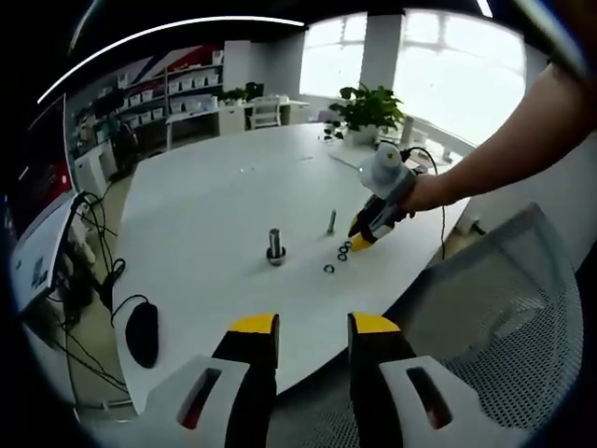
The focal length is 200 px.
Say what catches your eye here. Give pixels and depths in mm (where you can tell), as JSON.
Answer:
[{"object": "thin stud", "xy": [331, 222], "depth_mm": 410}, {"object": "black computer mouse", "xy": [142, 332]}, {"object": "potted plant", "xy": [367, 110], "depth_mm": 886}, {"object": "grey mesh chair", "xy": [513, 309]}]

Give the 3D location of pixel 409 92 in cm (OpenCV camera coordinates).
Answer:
(135.4, -181.9, 197.9)

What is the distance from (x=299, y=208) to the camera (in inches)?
19.44

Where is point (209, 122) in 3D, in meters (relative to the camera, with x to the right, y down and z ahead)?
(-2.613, -2.705, 4.153)

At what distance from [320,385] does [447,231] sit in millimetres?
511

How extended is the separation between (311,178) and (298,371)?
1.767 ft

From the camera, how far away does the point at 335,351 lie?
240mm

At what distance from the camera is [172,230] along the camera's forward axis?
0.393 m

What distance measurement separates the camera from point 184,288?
11.32 inches

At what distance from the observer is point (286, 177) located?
0.618 m

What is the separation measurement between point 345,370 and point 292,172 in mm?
589

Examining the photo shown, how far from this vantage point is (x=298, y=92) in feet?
12.991

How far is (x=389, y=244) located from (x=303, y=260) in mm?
199

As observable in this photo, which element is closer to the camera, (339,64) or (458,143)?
(458,143)

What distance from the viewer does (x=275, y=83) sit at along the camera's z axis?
14.485 ft

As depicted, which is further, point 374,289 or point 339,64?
point 339,64

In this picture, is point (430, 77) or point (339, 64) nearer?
point (430, 77)

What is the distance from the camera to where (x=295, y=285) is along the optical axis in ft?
1.068
